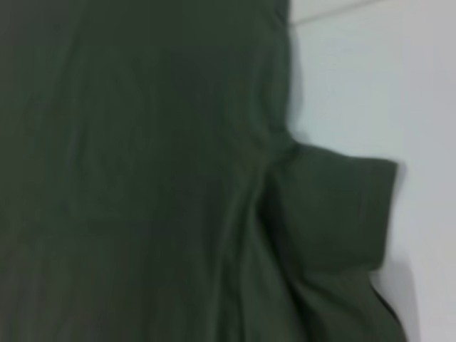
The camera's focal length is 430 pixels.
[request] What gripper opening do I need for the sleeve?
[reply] 97 millimeters
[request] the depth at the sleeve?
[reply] 334 millimeters
